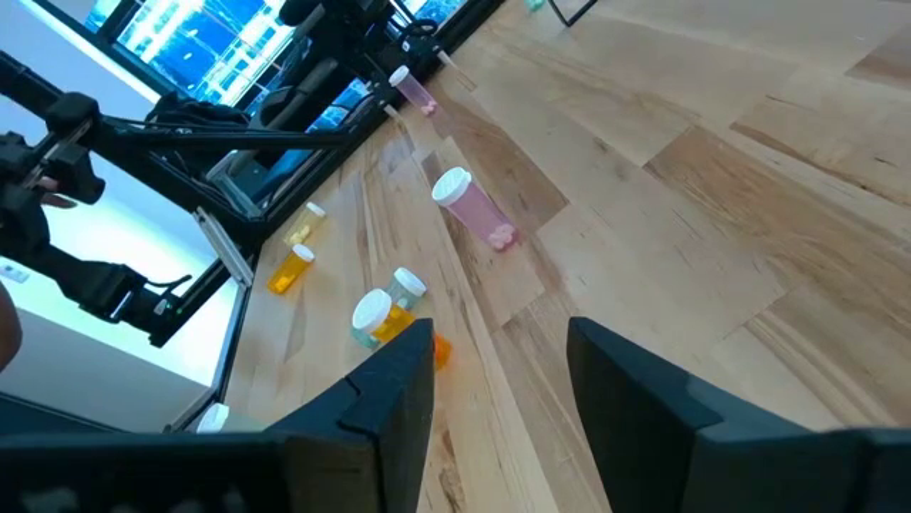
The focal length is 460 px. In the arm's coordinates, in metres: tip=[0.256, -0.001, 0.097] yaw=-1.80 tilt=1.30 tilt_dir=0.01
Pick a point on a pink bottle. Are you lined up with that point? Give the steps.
Pink bottle: at (460, 194)
Where the gripper would land if it went straight down: (692, 486)
Error right in the image ≈ -0.057 m
Error up in the image ≈ 0.169 m
Image right, in the arm's axes = (cos(yaw), sin(yaw)) = (cos(-1.80), sin(-1.80)) = (-0.227, -0.974)
Image up, in the arm's axes = (-sin(yaw), cos(yaw)) = (0.974, -0.227)
Move = error right × image right + error up × image up = -0.057 × (-0.227, -0.974) + 0.169 × (0.974, -0.227) = (0.178, 0.017) m
New position = tip + move = (0.256, -0.001) + (0.178, 0.017) = (0.434, 0.016) m
Length of the move = √(0.178² + 0.017²) = 0.179 m
Lined up (within 0.02 m)? 0.179 ≥ 0.02, so no
